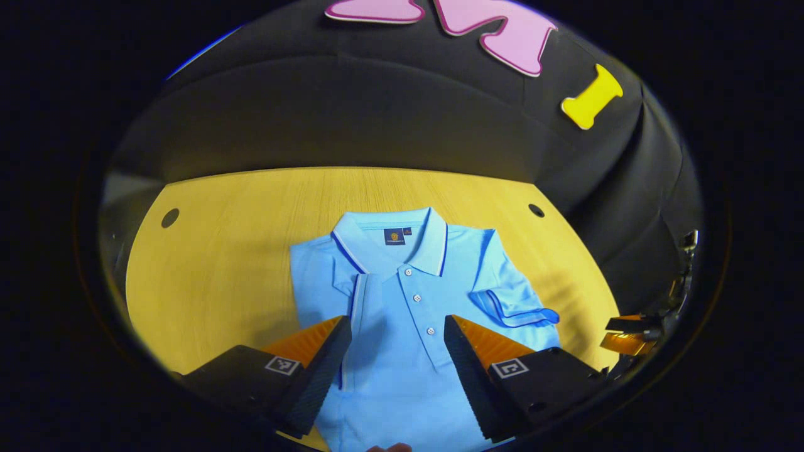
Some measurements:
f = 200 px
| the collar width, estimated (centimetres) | 15.5 |
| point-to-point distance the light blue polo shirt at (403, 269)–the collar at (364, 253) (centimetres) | 5.6 |
